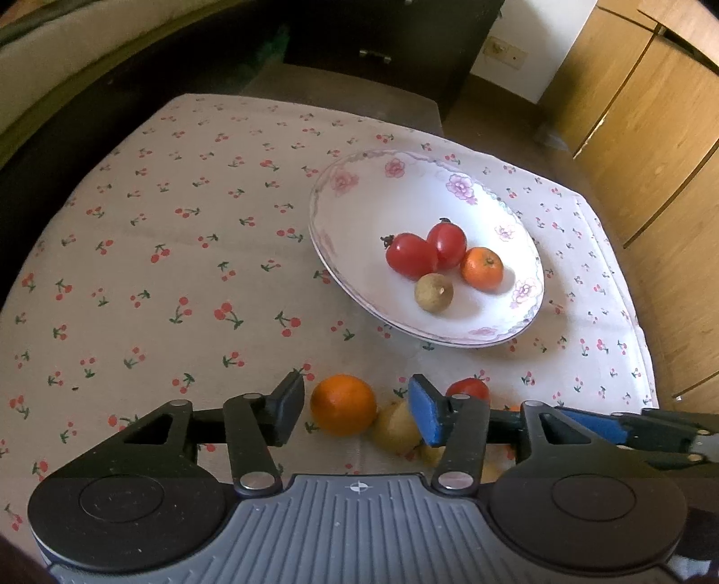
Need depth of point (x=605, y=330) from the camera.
approx. 274 mm
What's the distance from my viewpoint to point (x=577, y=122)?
approx. 884 mm
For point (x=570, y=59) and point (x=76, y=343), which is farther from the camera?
point (x=570, y=59)
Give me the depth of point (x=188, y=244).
approx. 211 mm
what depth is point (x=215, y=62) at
approx. 448 mm
